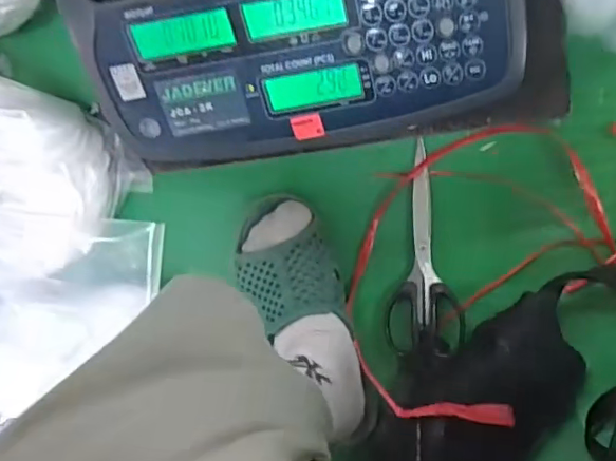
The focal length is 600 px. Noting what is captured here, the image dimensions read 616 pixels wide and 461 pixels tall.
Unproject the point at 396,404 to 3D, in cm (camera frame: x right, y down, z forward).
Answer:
(8.1, 15.9, 53.5)

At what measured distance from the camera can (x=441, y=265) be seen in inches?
21.88

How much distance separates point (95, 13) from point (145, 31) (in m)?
0.034

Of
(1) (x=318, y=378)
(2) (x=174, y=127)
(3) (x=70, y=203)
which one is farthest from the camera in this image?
(3) (x=70, y=203)

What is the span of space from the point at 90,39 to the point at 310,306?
0.264 meters

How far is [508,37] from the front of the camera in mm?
448

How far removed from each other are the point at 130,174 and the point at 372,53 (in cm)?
25.7

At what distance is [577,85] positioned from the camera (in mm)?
518

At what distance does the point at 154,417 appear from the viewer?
0.266 meters

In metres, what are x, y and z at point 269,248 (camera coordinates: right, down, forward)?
(-0.031, 0.017, 0.558)

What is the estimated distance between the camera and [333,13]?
1.519 feet

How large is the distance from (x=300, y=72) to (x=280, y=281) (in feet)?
0.591

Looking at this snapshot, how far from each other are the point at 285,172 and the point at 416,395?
0.894 feet

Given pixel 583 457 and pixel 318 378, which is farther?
pixel 583 457

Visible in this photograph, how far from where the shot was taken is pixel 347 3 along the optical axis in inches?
17.97

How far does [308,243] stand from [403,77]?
169 mm

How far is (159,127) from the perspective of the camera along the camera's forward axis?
0.525m

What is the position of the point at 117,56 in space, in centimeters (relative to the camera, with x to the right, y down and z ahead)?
(-13.9, -13.1, 49.9)

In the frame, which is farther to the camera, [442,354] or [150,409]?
[442,354]

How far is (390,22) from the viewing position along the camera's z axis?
1.499 ft

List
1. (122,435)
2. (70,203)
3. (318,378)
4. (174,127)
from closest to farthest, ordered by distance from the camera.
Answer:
(122,435)
(318,378)
(174,127)
(70,203)

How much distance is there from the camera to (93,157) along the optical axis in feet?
1.922

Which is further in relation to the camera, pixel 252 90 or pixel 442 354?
pixel 442 354
